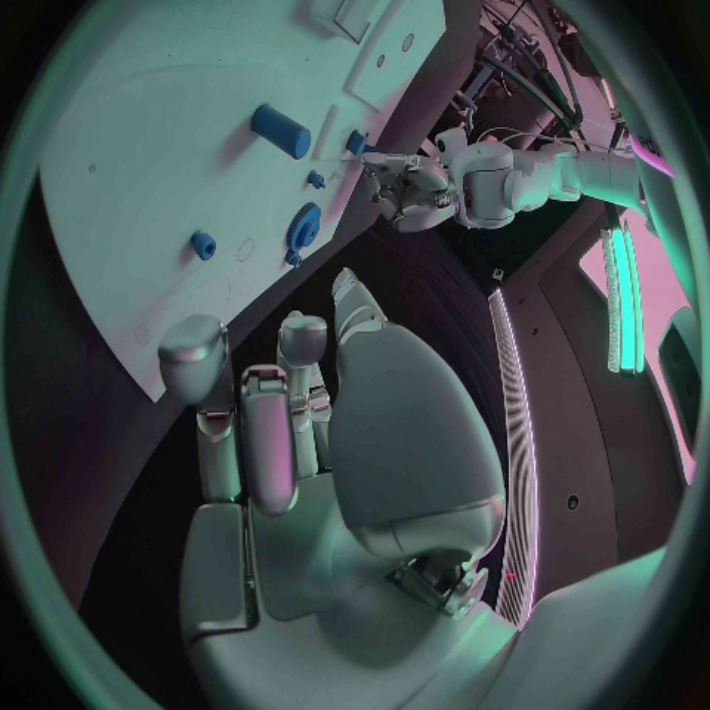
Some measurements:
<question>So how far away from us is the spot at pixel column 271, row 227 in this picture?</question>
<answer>19.3 centimetres</answer>
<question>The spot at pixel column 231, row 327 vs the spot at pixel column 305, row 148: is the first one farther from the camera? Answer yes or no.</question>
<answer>yes</answer>
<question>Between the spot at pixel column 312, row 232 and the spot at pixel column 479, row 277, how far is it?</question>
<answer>294.4 centimetres</answer>
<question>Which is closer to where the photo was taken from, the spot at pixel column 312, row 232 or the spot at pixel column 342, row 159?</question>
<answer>the spot at pixel column 342, row 159</answer>
